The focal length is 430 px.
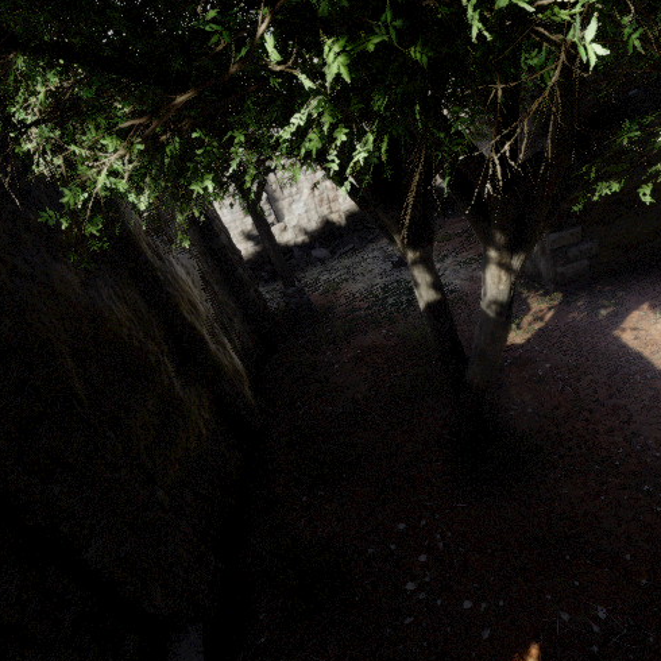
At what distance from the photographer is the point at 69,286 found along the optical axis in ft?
19.3

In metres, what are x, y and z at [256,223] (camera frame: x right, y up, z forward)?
(-2.14, 3.13, 13.32)

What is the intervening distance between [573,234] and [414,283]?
234 inches

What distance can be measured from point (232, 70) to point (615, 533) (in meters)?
6.26

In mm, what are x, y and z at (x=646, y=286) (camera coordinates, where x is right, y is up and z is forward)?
(7029, 971, 9198)

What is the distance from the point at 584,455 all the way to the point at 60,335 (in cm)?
732

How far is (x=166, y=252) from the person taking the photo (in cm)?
876

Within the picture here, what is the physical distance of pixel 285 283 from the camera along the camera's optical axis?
14306 millimetres

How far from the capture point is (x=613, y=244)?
385 inches

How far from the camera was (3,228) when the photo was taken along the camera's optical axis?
519 centimetres

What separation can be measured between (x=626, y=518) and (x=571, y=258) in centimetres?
651

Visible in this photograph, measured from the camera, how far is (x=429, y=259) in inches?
223

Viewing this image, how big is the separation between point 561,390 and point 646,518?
9.13ft

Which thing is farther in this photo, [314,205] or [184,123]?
[314,205]

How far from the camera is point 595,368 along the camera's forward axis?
7.67 metres

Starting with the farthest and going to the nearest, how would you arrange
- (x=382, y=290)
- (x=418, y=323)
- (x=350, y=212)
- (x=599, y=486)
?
(x=350, y=212) → (x=382, y=290) → (x=418, y=323) → (x=599, y=486)

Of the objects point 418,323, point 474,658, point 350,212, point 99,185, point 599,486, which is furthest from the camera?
point 350,212

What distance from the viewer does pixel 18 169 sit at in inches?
232

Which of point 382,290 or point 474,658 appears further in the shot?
point 382,290

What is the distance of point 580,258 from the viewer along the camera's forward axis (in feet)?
32.3

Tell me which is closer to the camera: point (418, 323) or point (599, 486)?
point (599, 486)

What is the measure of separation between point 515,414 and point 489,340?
2859mm

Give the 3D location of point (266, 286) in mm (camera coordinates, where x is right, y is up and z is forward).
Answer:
(-2835, 1909, 19908)
